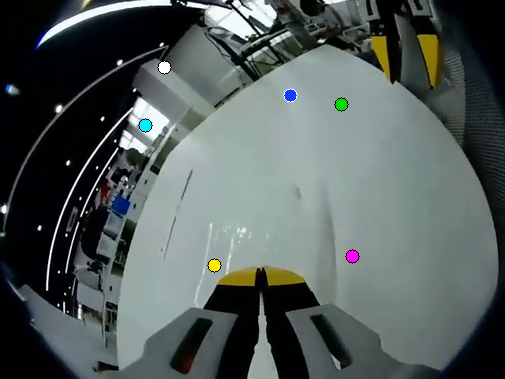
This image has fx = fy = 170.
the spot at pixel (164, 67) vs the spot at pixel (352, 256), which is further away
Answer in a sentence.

The farther one is the spot at pixel (164, 67).

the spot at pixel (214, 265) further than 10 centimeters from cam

yes

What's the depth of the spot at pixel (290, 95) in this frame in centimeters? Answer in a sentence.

Its depth is about 36.1 centimeters.

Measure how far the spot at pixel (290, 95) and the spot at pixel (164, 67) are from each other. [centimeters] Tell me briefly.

Best guess: 511.4 centimeters.

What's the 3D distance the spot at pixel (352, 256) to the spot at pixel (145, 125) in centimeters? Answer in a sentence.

I get 653.7 centimeters.

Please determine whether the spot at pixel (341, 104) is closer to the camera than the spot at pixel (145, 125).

yes

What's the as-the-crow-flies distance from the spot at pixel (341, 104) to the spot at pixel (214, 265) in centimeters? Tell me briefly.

Approximately 33.8 centimeters.

